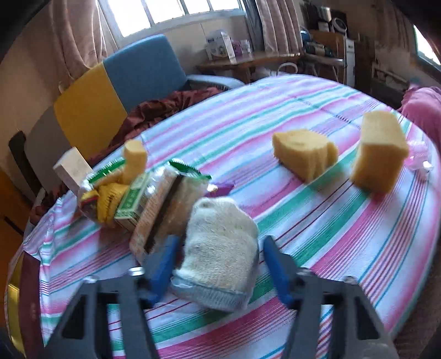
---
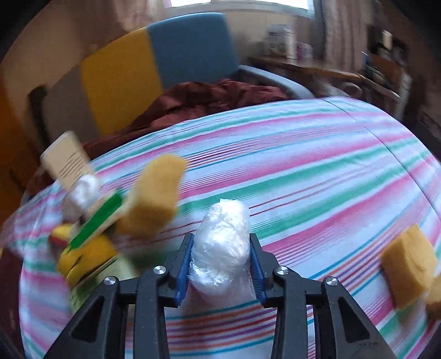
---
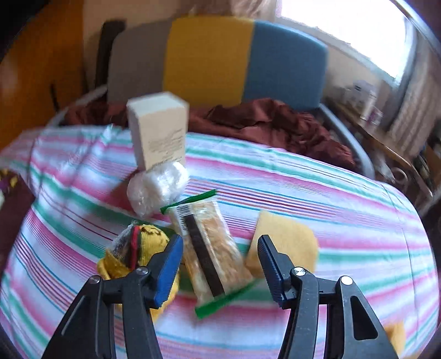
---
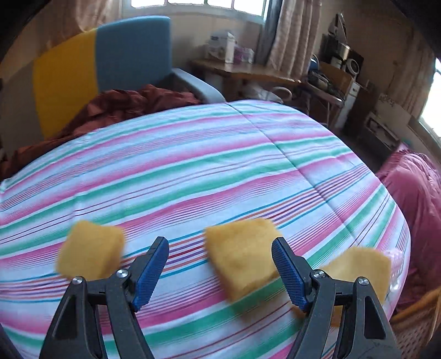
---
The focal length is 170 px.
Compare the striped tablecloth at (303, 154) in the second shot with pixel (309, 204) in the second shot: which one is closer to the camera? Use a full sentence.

Comparing the striped tablecloth at (303, 154) in the second shot with pixel (309, 204) in the second shot, the nearer to the camera is pixel (309, 204) in the second shot.

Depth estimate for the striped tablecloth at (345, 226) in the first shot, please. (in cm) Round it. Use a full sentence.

Relative to the camera, the striped tablecloth at (345, 226) in the first shot sits at a depth of 12 cm.

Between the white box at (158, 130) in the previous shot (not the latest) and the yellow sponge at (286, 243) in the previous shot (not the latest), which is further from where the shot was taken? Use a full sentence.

Between the yellow sponge at (286, 243) in the previous shot (not the latest) and the white box at (158, 130) in the previous shot (not the latest), the greater distance from the camera belongs to the yellow sponge.

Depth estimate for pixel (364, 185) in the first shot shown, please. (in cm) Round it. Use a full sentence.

The estimated depth of pixel (364, 185) in the first shot shown from the camera is 13 cm.

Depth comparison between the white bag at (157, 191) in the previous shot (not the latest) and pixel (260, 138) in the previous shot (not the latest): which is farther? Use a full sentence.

Of the white bag at (157, 191) in the previous shot (not the latest) and pixel (260, 138) in the previous shot (not the latest), the one with the larger depth is pixel (260, 138) in the previous shot (not the latest).

